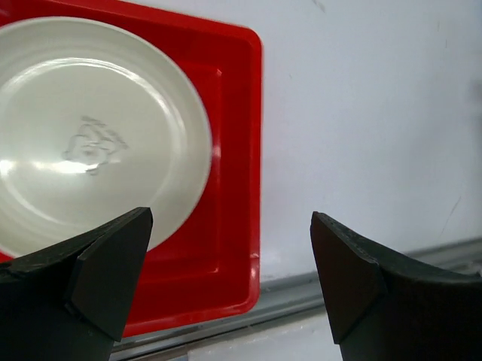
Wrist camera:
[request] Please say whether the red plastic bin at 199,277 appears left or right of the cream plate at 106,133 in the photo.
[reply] Right
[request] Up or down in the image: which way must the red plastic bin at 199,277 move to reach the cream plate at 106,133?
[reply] Up
